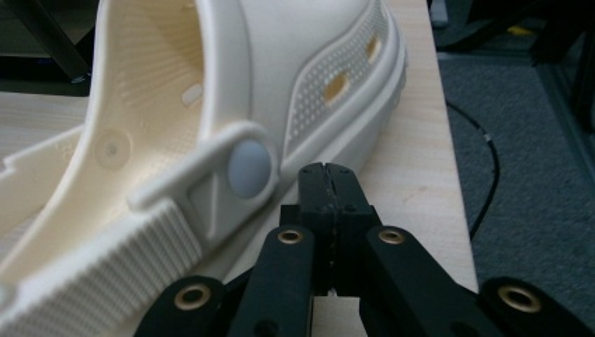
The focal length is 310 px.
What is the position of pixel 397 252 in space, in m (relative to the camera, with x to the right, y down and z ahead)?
(0.022, 0.018, 0.066)

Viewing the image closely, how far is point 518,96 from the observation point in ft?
3.505

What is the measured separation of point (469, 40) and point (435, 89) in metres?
1.211

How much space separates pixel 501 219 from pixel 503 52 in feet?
2.474

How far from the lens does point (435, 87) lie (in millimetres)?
211

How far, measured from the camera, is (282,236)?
0.239 feet

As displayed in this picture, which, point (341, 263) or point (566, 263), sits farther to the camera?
point (566, 263)

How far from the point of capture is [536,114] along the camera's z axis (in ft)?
3.331

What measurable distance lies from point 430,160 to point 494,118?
104.2 centimetres

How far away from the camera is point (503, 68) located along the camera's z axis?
1.152 metres

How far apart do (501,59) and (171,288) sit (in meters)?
1.458

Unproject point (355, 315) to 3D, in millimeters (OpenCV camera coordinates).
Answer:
(26, 64, 133)

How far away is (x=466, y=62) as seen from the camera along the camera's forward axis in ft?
3.883

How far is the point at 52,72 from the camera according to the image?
232 millimetres

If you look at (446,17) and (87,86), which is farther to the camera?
(446,17)

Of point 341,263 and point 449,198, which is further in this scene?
point 449,198

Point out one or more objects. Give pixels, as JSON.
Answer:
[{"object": "strap rivet", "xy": [249, 169]}]

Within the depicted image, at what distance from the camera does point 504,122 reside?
1008 millimetres
